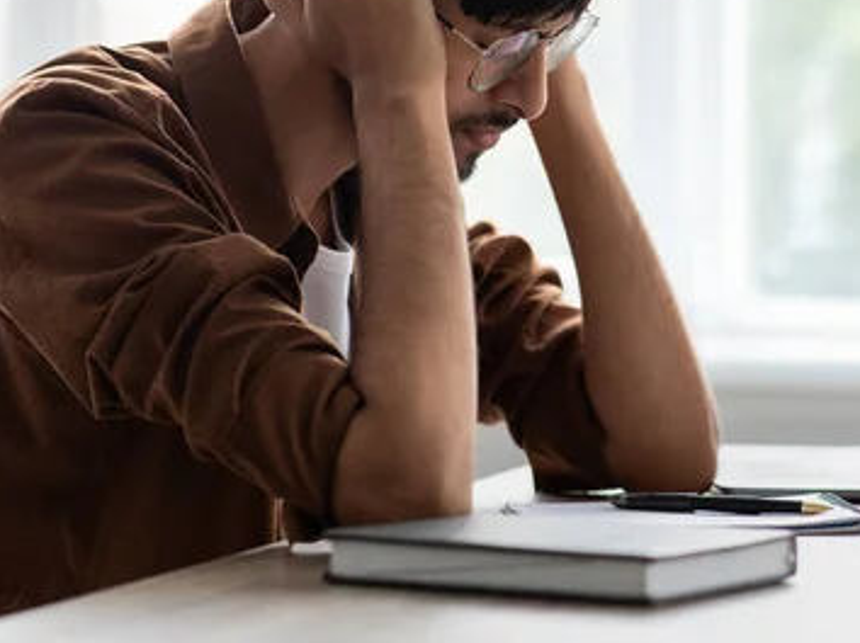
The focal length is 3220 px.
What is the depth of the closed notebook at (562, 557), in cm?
167.7
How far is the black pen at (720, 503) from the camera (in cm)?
197.8
